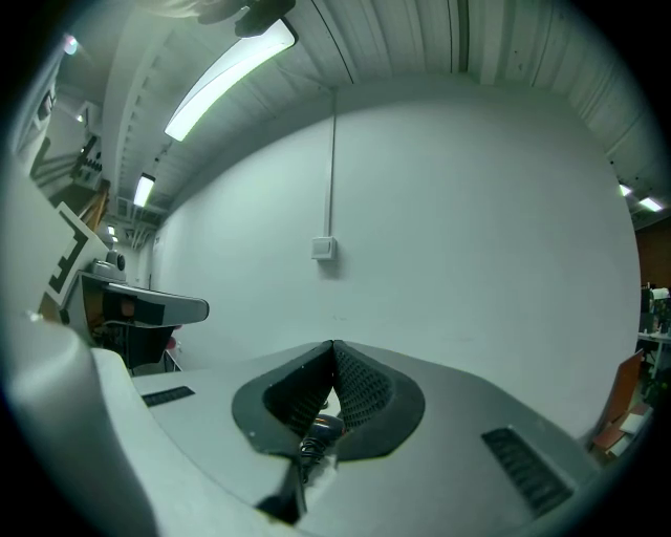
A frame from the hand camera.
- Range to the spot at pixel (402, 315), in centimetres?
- 49.3cm.
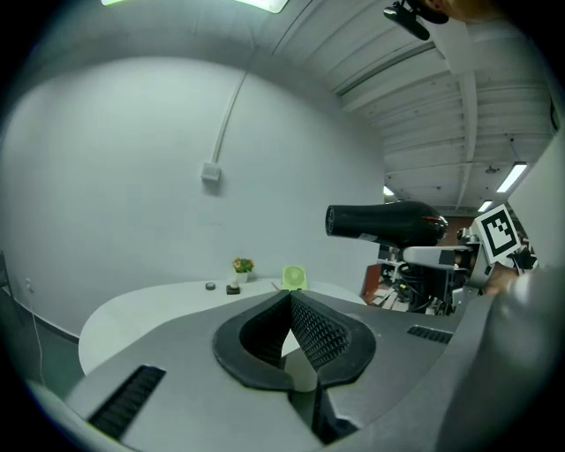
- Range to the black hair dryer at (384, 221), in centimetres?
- 16.2cm.
